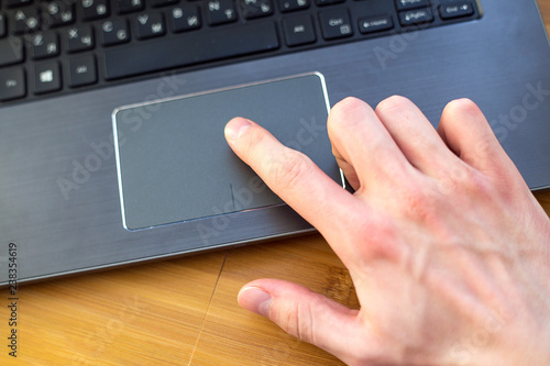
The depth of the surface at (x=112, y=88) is 14.4 inches.
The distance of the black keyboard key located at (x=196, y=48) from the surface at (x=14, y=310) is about 6.5 inches.
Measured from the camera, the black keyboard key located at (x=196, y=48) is 14.4 inches away.
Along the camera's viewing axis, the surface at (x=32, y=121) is 14.3 inches out.
